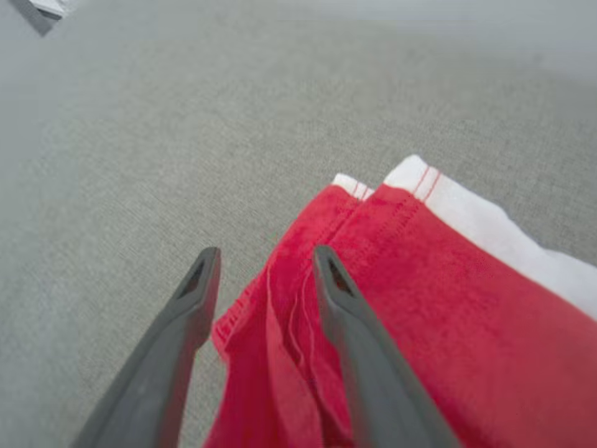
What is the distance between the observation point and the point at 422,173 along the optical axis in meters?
0.18

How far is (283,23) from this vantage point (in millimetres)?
278

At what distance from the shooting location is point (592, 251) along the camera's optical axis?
0.15 m

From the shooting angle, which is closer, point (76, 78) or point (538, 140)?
point (538, 140)

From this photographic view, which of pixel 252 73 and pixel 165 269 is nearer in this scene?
pixel 165 269

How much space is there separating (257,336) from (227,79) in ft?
0.66

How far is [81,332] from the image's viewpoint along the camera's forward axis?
0.584 ft

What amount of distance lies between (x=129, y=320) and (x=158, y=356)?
13.1 cm

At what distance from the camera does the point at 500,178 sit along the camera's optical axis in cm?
17.3

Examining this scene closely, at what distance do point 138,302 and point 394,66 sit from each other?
235mm

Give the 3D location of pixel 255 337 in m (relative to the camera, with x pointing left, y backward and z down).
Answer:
(0.023, -0.154, 0.059)

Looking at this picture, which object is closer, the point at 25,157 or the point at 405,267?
the point at 405,267

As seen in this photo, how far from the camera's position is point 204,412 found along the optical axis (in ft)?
0.48

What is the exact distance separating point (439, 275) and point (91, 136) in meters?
0.28

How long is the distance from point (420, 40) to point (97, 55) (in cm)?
31.7

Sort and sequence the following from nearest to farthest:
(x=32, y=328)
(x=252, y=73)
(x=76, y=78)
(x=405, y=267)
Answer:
1. (x=405, y=267)
2. (x=32, y=328)
3. (x=252, y=73)
4. (x=76, y=78)

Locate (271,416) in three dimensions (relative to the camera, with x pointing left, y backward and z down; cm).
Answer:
(1.3, -13.9, 9.2)

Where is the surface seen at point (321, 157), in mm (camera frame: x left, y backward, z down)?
(-14, -196, -41)

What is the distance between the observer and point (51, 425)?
0.16 m

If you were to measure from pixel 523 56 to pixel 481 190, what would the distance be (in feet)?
0.40

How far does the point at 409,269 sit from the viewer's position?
15.9 centimetres

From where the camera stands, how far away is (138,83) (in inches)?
10.76

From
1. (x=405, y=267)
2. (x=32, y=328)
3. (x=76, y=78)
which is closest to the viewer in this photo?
(x=405, y=267)
